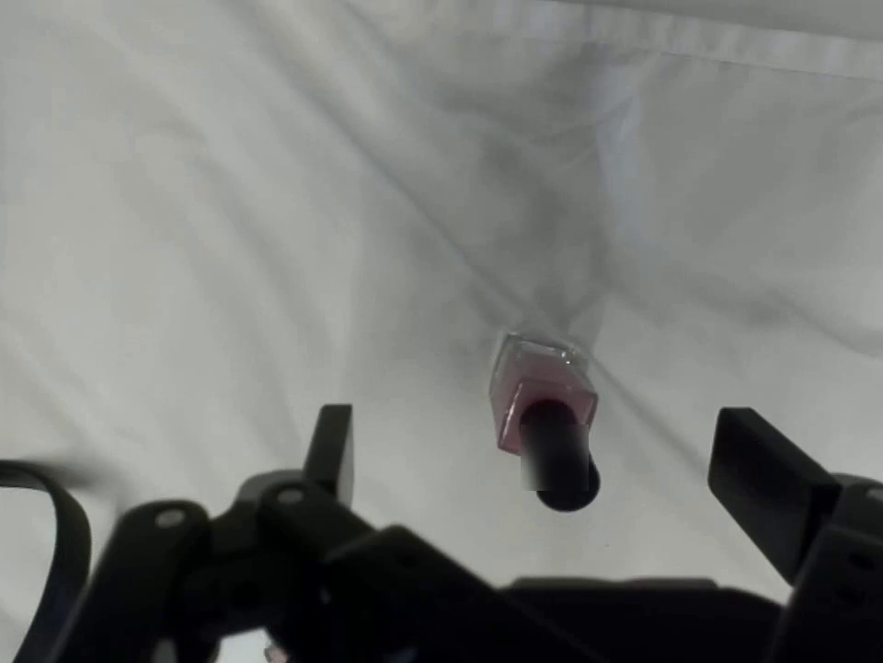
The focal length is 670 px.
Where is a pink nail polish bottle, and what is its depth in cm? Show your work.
Location: (537, 374)
Endpoints: (490, 397), (589, 382)
Span in the image = √((589 - 490)² + (397 - 382)²) = 100 px
Real span ≈ 3.3 cm
Distance from the camera = focal length × real span / span in the image = 670 × 3.3 / 100 = 22.1 cm
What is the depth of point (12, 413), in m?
0.270
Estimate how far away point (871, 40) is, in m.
0.212
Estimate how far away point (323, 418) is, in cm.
14.8
